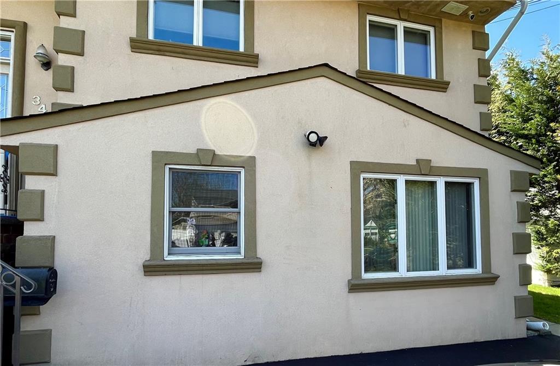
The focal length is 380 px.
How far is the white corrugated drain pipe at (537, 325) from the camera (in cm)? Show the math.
Endpoints: (526, 325), (549, 326)
True span: about 38.6 cm
Span in the image = sqrt((549 - 526)^2 + (326 - 325)^2) = 23 px
Distance from the camera = focal length * true span / span in the image = 380 * 38.6 / 23 = 637.7 cm
